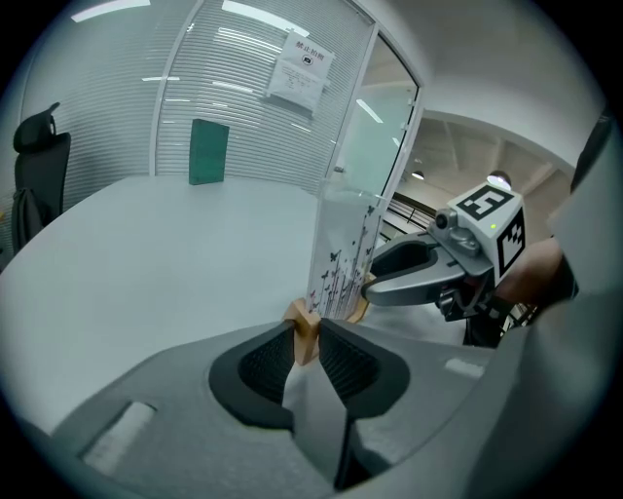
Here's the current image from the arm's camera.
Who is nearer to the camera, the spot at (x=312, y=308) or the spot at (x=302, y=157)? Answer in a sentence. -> The spot at (x=312, y=308) is closest.
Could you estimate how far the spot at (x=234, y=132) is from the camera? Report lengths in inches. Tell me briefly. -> 23.8 in.
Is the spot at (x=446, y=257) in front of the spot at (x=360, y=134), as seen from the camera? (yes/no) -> Yes.
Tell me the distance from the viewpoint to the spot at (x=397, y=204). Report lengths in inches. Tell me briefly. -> 80.8 in.
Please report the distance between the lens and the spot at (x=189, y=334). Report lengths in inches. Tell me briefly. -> About 4.1 in.
